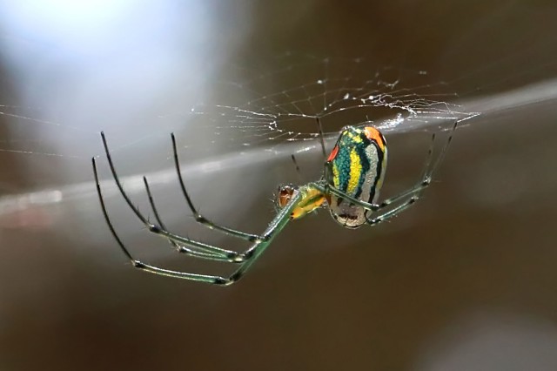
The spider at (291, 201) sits 57 mm from the camera.
